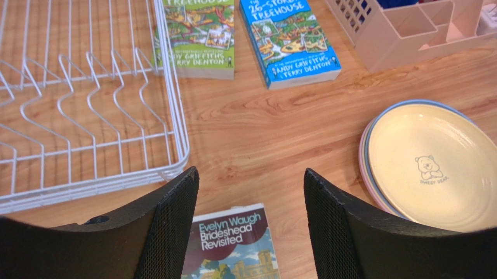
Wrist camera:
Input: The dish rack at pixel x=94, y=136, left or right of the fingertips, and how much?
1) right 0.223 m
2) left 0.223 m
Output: 2
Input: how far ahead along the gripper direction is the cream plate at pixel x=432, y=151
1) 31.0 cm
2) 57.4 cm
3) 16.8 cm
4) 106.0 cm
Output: 3
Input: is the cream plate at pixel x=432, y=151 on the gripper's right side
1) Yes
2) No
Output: 1
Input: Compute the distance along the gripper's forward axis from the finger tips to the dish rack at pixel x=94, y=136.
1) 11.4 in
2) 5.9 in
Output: 2
